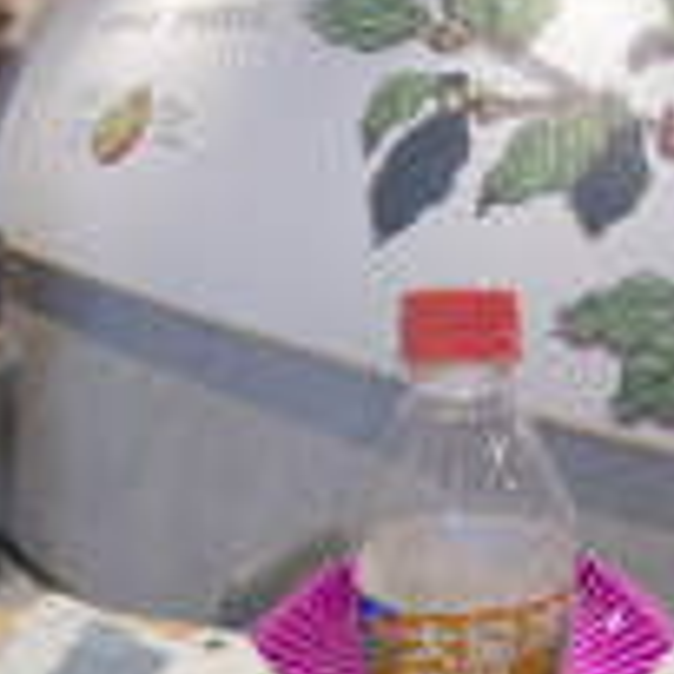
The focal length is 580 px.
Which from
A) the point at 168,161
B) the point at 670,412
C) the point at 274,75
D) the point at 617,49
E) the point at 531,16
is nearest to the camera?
the point at 670,412

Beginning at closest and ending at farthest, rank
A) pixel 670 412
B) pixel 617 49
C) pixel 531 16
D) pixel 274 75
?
1. pixel 670 412
2. pixel 617 49
3. pixel 531 16
4. pixel 274 75

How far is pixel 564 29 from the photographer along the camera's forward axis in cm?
114.0

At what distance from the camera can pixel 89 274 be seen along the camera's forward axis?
5.204 feet

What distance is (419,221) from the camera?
1.223m

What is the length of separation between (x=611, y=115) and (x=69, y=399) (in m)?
1.665

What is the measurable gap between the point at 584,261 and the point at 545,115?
0.343m

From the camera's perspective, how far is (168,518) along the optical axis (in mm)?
1472

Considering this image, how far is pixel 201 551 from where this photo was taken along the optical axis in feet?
4.686

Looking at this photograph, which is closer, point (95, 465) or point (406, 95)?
point (406, 95)

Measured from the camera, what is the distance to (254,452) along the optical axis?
4.506ft

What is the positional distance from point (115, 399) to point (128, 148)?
2.342 ft

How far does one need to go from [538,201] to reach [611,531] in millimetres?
715

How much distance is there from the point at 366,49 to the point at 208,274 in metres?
0.676

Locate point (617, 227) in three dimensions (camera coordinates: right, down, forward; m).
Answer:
(0.566, -0.227, 1.069)

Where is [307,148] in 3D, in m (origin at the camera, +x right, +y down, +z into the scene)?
(-0.085, -0.448, 1.343)

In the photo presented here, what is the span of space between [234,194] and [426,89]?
0.531 m

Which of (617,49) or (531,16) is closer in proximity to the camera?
(617,49)

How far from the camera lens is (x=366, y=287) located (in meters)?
1.256

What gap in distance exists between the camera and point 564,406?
1.084 metres

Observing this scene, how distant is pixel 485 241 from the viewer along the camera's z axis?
1167 millimetres

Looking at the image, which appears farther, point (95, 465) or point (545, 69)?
point (95, 465)

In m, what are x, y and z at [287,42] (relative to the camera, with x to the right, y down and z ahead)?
(-0.167, -0.774, 1.405)
